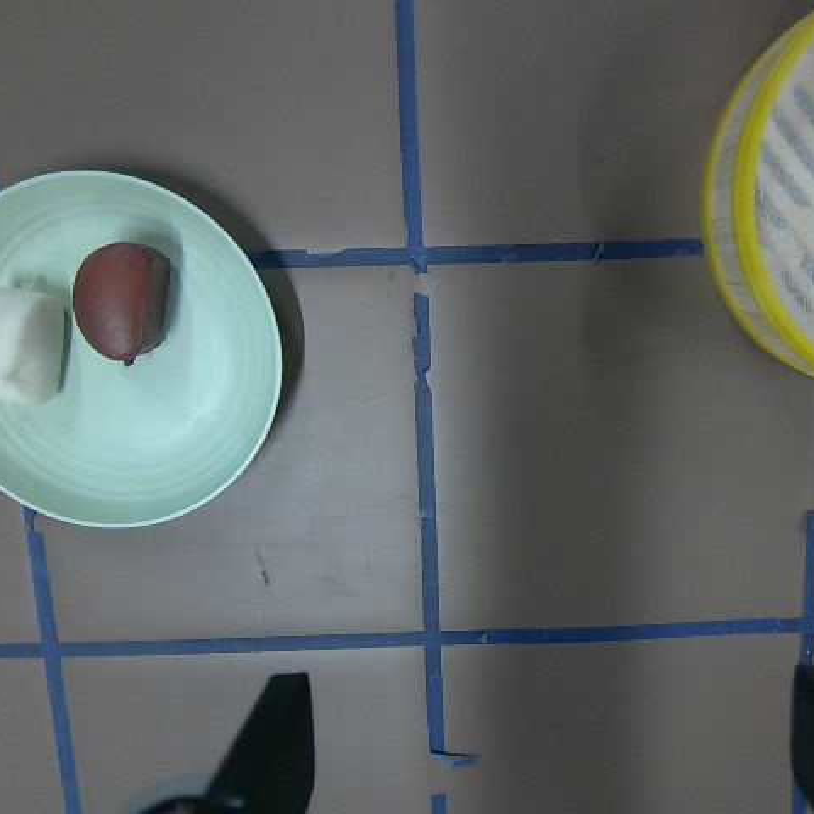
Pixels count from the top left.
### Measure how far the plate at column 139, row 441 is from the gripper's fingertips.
~38.1 centimeters

